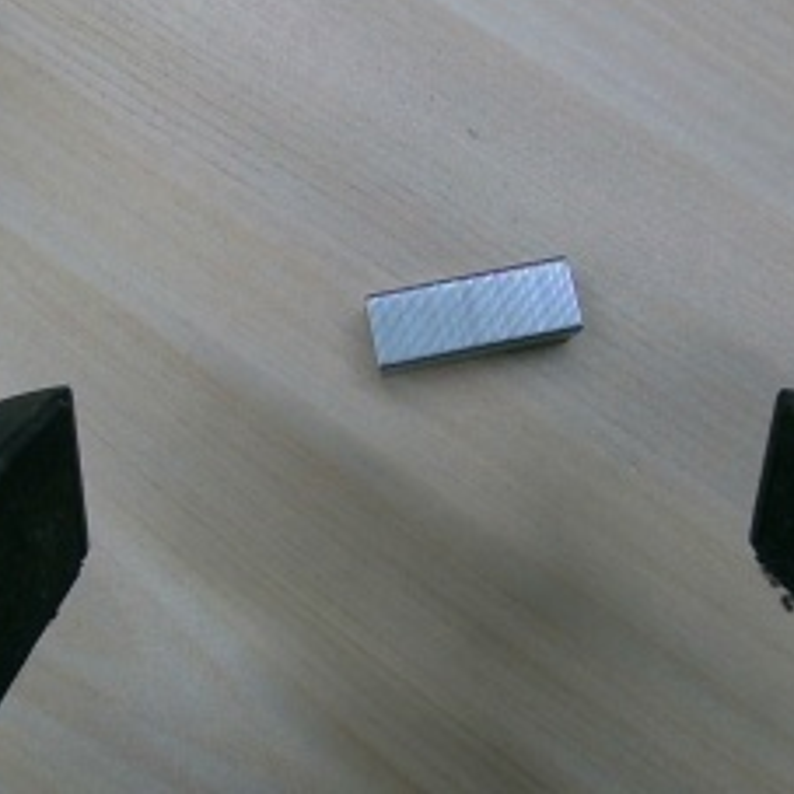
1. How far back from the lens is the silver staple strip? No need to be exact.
0.12 m
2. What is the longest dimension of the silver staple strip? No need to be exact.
0.03 m
